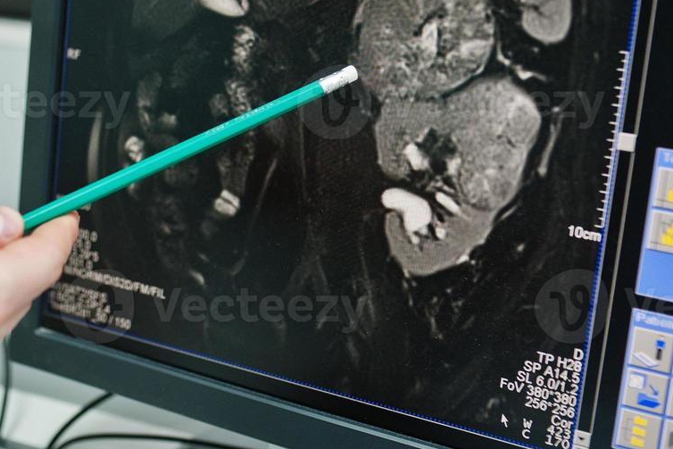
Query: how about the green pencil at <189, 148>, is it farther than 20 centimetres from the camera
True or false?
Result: true
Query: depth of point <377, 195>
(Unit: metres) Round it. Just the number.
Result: 0.52
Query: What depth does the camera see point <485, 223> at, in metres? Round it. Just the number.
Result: 0.51
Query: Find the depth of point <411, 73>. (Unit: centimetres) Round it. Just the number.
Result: 51
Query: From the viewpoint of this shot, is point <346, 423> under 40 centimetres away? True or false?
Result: false
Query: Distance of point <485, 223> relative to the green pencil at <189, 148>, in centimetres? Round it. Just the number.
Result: 12
